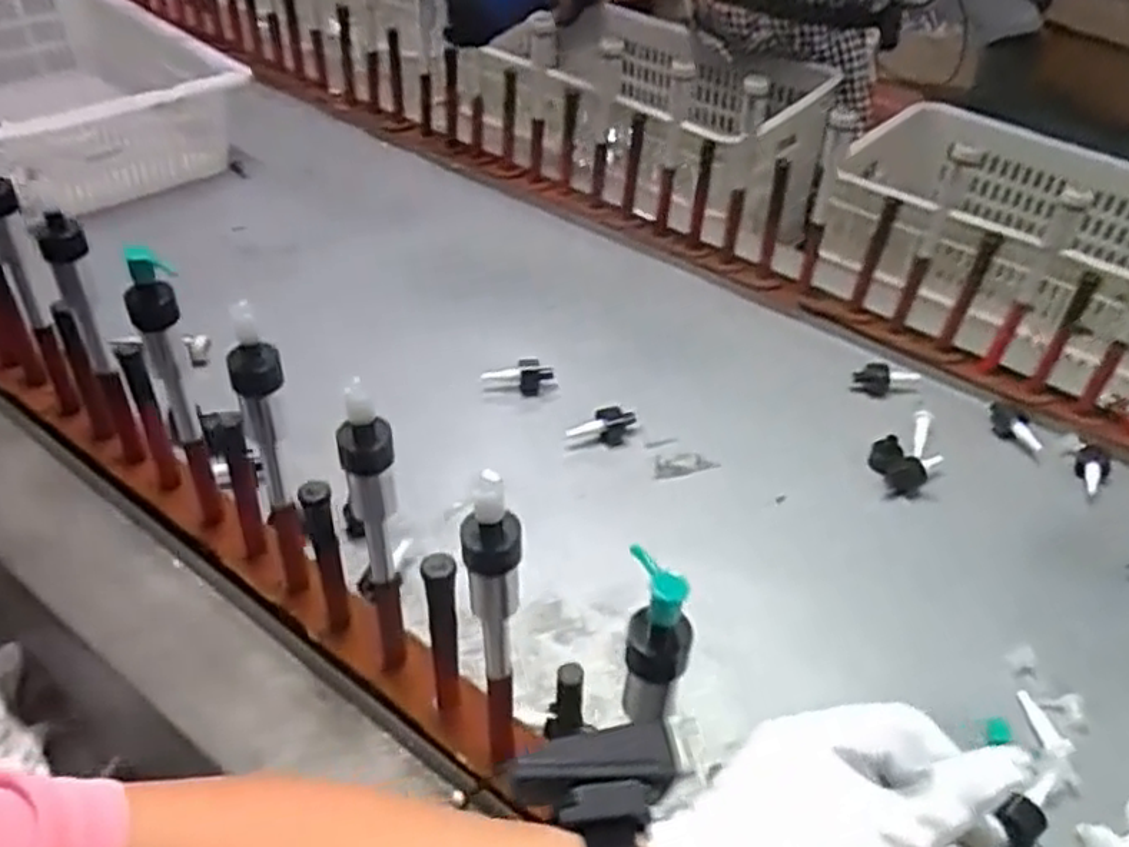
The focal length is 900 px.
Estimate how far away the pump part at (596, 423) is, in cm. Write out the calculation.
Endpoints: (565, 431), (637, 418)
True size ≈ 7.1 cm
Apparent size = √((637 − 565)² + (431 − 418)²) = 73 px
Depth = focal length × true size / apparent size = 900 × 7.1 / 73 = 87.5 cm
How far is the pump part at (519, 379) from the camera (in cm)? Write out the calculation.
Endpoints: (486, 388), (547, 365)
True size ≈ 6.8 cm
Apparent size = √((547 − 486)² + (388 − 365)²) = 65 px
Depth = focal length × true size / apparent size = 900 × 6.8 / 65 = 94.2 cm
